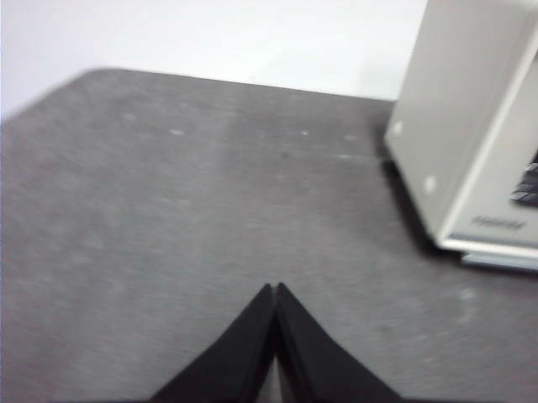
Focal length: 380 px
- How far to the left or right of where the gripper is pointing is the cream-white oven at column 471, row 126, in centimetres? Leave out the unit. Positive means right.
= 14.3
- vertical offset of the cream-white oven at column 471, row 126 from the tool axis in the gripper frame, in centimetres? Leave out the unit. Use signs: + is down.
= -2.4
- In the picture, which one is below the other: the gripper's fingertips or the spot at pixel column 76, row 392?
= the spot at pixel column 76, row 392
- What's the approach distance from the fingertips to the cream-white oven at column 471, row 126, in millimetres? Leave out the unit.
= 179
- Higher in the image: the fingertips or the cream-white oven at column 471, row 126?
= the cream-white oven at column 471, row 126
